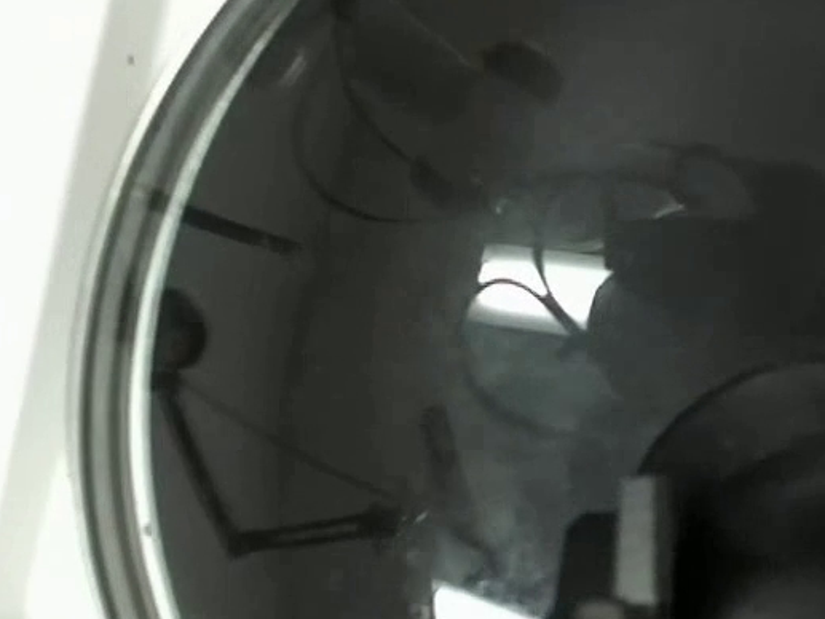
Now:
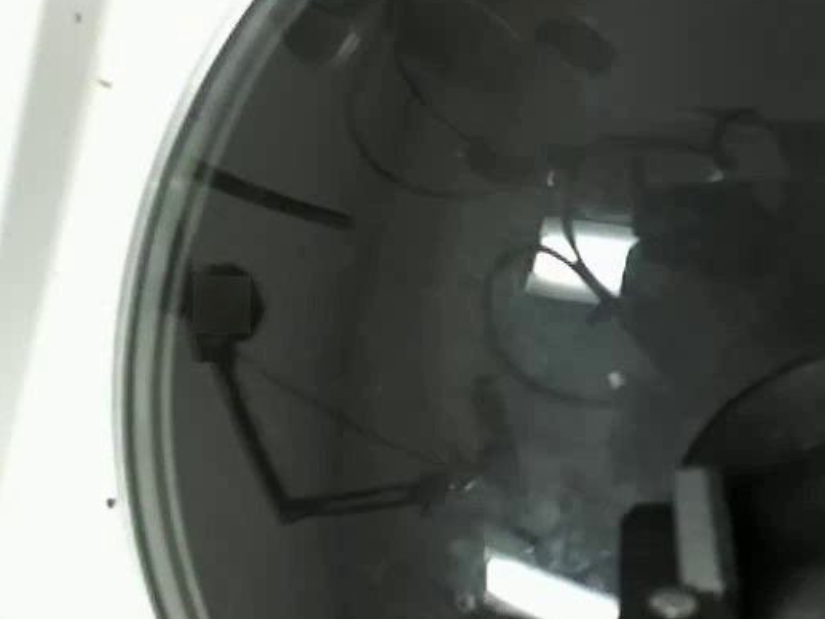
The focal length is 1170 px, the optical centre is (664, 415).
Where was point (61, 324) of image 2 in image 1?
hidden
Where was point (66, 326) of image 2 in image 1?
hidden
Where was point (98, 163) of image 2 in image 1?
hidden
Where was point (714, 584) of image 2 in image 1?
on the gripper
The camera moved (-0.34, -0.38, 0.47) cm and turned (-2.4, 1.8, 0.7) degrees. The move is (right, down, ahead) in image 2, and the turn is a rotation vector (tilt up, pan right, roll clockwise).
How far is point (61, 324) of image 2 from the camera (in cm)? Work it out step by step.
Same point in image 1: hidden, so can't triangulate
Depth ≈ 31.1 cm
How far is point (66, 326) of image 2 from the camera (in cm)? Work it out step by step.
Same point in image 1: hidden, so can't triangulate
Depth ≈ 31.1 cm
